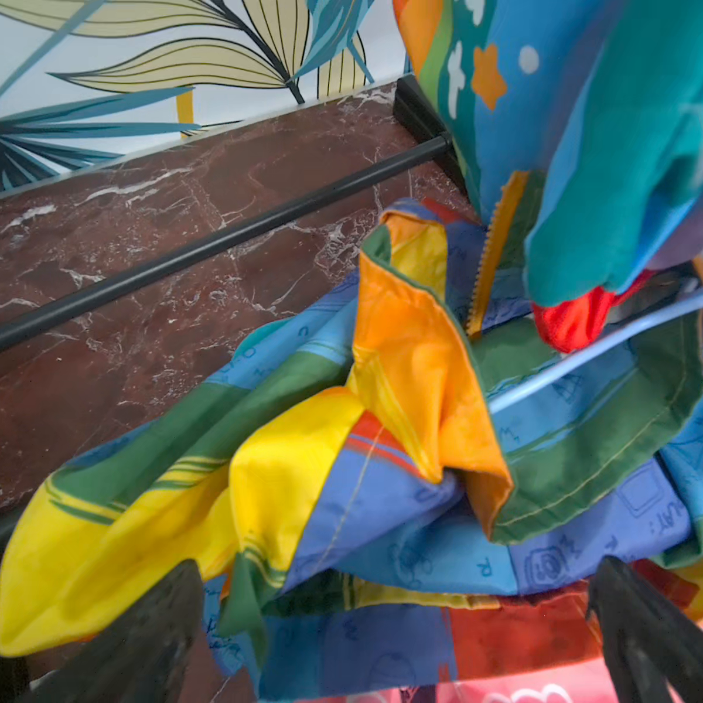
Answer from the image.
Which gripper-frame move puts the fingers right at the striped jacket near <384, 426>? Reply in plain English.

Expressed in the hand's own frame, the displacement to the striped jacket near <384, 426> is 0.4 centimeters left, 1.9 centimeters up and 2.9 centimeters forward.

